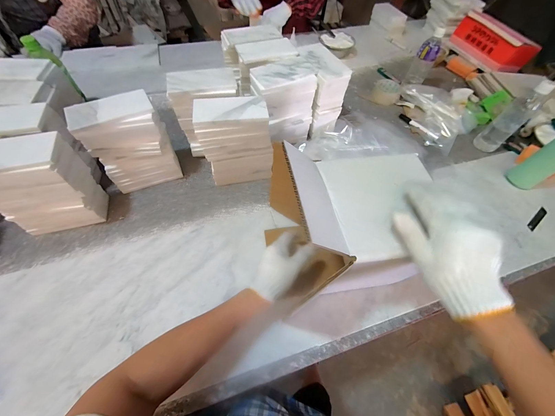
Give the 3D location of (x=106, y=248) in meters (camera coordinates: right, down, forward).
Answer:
(-0.378, 0.088, 0.515)

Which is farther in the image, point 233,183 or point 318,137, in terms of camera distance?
point 318,137

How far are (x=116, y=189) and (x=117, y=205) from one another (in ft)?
0.18

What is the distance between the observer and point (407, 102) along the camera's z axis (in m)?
0.85

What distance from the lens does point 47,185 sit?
421 mm

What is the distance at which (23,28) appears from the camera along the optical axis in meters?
0.99

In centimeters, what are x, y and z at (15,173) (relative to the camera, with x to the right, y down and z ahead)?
(-42.7, -5.6, 38.2)

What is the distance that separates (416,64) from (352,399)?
138.1 centimetres

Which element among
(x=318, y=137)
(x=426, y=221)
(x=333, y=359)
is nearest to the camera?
(x=426, y=221)

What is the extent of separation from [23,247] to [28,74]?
0.38 metres

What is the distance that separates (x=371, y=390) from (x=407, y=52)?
155.0 cm

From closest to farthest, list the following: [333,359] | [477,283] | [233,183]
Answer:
[477,283]
[233,183]
[333,359]

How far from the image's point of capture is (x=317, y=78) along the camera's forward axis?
0.59 metres

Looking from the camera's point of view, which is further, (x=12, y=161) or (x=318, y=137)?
(x=318, y=137)

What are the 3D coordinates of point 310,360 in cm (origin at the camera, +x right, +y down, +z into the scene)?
(6.0, 28.1, 43.1)

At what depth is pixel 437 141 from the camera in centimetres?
75.0

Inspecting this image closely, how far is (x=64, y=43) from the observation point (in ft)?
3.12

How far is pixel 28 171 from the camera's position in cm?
38.5

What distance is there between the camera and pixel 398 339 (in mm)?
1131

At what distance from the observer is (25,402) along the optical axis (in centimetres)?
37.2

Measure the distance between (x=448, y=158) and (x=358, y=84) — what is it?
43.3 cm

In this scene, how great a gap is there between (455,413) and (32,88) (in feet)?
5.65

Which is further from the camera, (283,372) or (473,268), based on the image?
(283,372)
